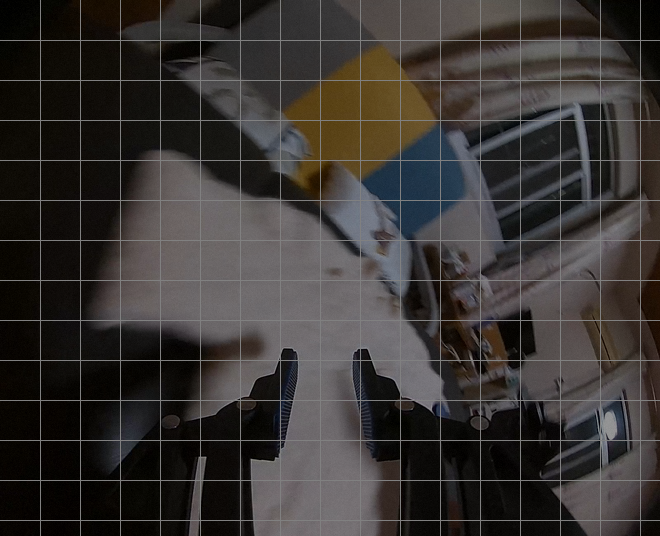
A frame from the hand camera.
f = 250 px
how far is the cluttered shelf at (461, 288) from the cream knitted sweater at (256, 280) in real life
1.39 m.
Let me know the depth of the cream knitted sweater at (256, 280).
0.21 m.
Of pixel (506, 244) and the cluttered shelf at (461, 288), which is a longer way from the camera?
Pixel (506, 244).
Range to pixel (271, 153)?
0.55 m.
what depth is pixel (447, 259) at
1.39 m.
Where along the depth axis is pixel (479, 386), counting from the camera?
2.34 m.
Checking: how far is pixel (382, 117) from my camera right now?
0.73 m.
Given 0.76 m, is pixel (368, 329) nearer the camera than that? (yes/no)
Yes.
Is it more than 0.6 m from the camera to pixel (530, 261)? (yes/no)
Yes.
